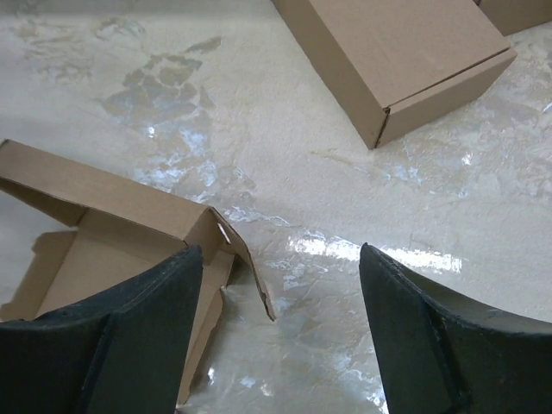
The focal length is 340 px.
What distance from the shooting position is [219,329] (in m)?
0.231

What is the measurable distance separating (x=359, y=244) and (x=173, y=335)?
155mm

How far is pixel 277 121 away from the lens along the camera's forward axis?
0.877 feet

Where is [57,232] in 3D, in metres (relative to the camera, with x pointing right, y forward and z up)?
(-0.173, 0.257, -0.015)

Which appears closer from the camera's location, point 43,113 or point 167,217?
point 167,217

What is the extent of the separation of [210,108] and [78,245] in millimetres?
147

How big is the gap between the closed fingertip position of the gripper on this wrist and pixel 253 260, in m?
0.094

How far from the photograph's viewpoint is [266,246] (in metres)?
0.242

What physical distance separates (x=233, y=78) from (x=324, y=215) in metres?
0.138

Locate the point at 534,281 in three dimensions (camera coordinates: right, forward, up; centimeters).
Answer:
(16.5, 22.0, -4.5)

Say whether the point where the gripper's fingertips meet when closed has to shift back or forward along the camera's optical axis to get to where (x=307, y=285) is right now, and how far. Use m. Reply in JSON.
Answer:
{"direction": "forward", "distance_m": 0.083}

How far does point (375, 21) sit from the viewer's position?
0.223m

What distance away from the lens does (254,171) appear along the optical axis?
0.846 feet

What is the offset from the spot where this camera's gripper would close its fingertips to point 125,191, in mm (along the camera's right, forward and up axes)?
(-77, 19, 28)

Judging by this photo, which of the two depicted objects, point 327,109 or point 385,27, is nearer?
point 385,27

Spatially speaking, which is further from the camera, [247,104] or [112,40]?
[112,40]

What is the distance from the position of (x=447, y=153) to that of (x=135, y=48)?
276 mm

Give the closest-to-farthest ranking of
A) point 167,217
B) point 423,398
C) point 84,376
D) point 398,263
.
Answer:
1. point 84,376
2. point 423,398
3. point 398,263
4. point 167,217

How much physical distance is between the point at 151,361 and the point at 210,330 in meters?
0.137

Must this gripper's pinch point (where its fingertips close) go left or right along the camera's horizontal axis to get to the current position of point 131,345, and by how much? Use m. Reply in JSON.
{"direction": "left", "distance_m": 0.035}

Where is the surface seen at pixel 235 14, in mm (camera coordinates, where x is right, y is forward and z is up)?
(-42, 298, 176)

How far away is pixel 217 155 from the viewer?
0.866 feet

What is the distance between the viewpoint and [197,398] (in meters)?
0.221

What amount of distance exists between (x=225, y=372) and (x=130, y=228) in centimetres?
12.4

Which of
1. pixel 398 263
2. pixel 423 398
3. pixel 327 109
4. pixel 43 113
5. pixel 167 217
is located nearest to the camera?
pixel 423 398

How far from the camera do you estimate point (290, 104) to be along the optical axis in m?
0.270

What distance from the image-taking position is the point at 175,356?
113 mm
